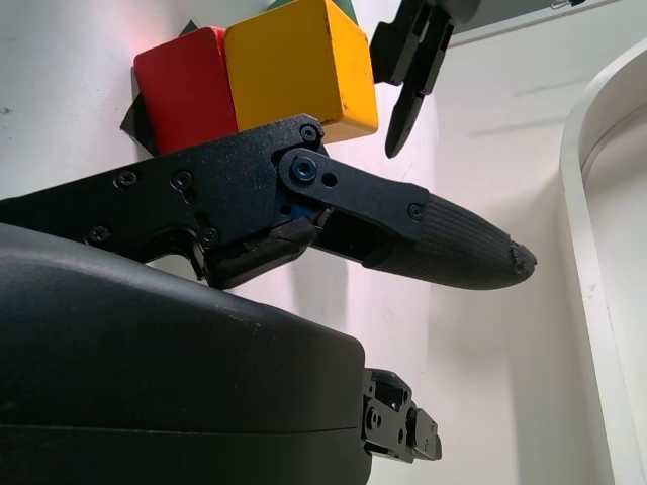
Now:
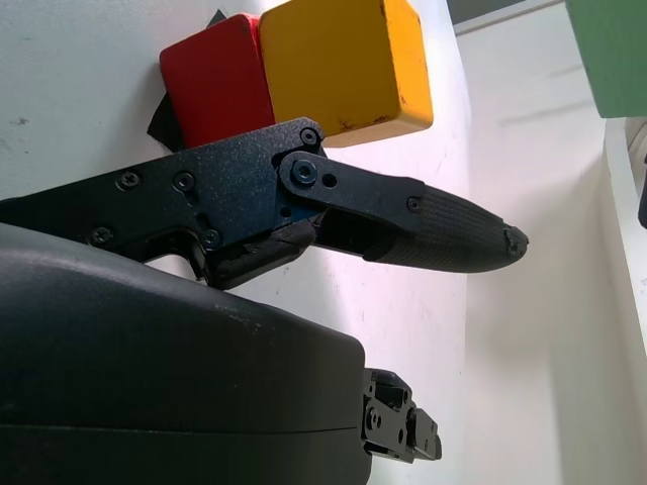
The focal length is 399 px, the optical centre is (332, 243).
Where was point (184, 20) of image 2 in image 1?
[158, 28]
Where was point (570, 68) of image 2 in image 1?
[534, 89]
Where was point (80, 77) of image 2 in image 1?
[59, 75]
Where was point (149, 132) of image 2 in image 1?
[121, 128]
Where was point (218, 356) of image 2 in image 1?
on the gripper
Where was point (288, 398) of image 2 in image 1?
on the gripper
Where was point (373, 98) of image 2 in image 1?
[320, 104]
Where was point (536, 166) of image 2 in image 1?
[500, 179]
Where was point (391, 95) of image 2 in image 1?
[335, 102]
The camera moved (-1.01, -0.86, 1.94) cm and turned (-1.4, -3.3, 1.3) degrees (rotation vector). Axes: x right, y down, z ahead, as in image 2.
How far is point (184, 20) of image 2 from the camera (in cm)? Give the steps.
In image 1: (158, 28)
Lens distortion: small
With the camera's turn undone = (158, 28) rotated by (1.4, 3.3, -1.3) degrees = (178, 24)
Shift in x = 178 - 184 = -6 px, too small to triangulate
Depth ~ 17.3 cm
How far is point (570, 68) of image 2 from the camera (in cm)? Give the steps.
In image 1: (534, 89)
Lens distortion: small
With the camera's turn undone = (534, 89) rotated by (1.4, 3.3, -1.3) degrees = (562, 68)
Shift in x = 562 - 570 = -8 px, too small to triangulate
Depth ~ 89.0 cm
